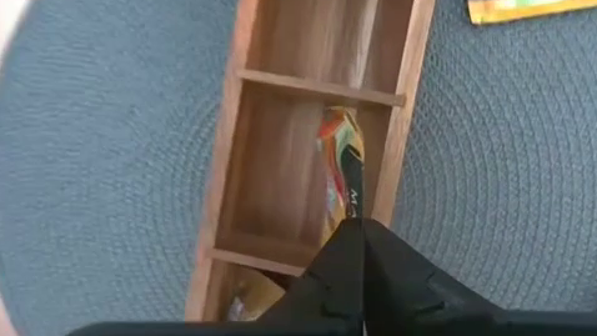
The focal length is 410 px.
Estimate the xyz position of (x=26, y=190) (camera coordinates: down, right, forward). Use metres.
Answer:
(0.013, -0.156, 0.240)

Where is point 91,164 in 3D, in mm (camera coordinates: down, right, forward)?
(-2, -116, 234)

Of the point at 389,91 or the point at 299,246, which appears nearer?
the point at 389,91

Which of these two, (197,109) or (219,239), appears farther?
(197,109)

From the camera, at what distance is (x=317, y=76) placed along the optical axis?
0.672 feet

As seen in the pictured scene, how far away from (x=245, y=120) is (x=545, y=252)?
0.538ft

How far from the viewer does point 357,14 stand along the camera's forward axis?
7.90 inches

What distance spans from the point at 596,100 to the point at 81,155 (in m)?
0.276

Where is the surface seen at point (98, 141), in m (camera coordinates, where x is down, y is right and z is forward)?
(-0.015, -0.112, 0.233)

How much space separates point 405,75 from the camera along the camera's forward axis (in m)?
0.160

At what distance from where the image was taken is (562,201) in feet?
0.645

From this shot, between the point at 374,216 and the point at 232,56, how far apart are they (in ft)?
0.290

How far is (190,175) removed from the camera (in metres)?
0.226

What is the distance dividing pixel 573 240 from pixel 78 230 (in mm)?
268

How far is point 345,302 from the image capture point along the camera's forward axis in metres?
0.062

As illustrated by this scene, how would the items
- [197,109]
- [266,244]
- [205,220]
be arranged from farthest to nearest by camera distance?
1. [197,109]
2. [266,244]
3. [205,220]

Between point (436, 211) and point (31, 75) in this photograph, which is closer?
point (436, 211)

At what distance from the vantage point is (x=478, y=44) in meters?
0.201

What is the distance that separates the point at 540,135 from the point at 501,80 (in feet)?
0.112

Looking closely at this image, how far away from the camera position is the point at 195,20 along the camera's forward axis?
221mm

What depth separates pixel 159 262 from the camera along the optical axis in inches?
9.05

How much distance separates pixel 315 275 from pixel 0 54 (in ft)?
0.840

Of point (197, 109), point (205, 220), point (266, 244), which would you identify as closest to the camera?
point (205, 220)
